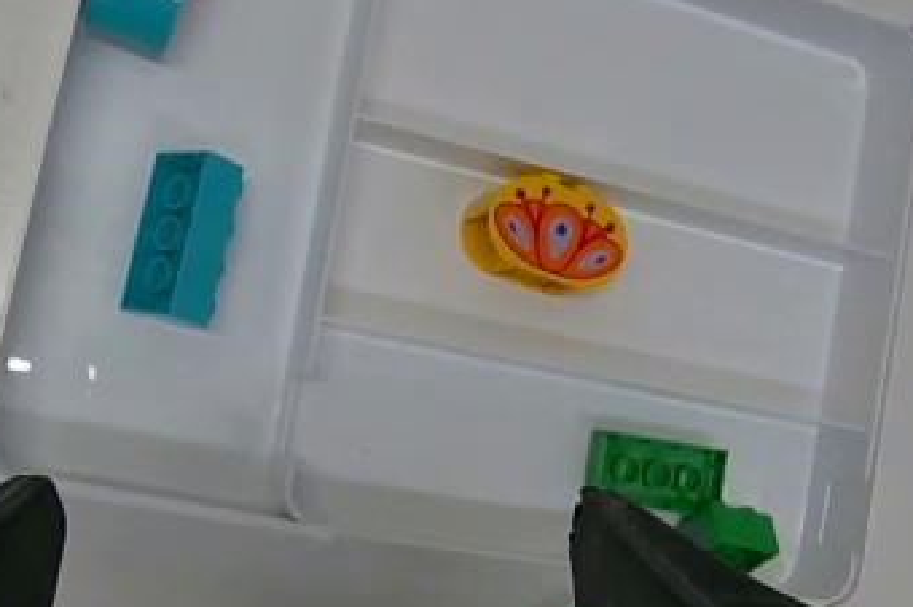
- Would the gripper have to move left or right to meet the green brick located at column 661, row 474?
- right
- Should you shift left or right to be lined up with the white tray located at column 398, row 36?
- right
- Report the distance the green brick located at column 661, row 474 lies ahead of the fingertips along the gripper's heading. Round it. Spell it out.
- nineteen centimetres
